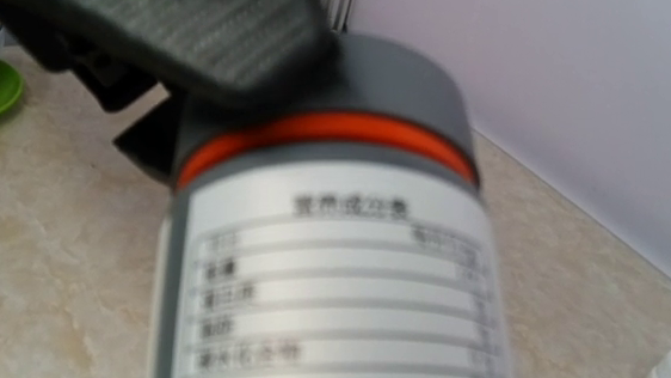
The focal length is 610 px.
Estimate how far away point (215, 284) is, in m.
0.07
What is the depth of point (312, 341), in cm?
6.0
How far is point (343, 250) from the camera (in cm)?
6.6
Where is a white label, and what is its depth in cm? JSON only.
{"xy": [338, 323], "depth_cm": 6.1}
